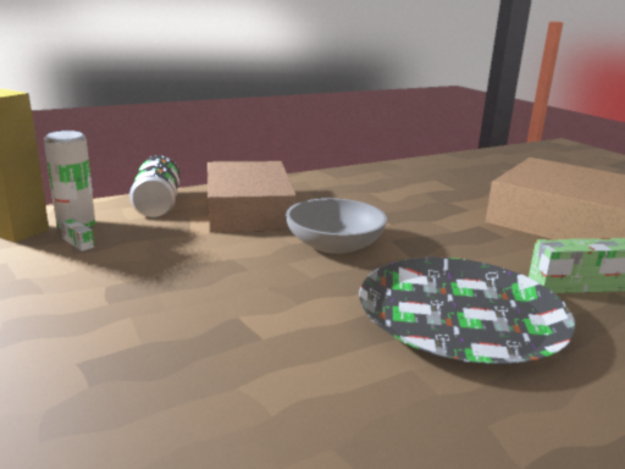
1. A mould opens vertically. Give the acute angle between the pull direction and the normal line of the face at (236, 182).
Roughly 0°
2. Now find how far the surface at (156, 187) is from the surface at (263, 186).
Roughly 0.156 m
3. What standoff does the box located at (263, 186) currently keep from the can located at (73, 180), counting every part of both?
Roughly 0.163 m
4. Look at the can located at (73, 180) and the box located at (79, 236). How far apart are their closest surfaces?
Roughly 0.009 m
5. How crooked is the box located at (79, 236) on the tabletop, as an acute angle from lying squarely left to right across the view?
Roughly 43°
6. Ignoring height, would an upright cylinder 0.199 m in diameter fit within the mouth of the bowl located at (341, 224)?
Nope
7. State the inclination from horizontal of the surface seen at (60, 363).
Roughly 0°
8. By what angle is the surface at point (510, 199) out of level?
Roughly 90°
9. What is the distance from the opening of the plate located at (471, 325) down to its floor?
Roughly 0.014 m
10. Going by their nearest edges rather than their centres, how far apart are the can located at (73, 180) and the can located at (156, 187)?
Roughly 0.052 m
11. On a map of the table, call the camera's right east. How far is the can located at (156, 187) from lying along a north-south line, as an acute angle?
Roughly 9°
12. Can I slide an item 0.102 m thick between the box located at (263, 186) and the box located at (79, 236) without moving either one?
Yep
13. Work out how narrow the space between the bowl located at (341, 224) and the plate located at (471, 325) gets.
Roughly 0.049 m
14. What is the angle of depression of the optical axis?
Roughly 23°
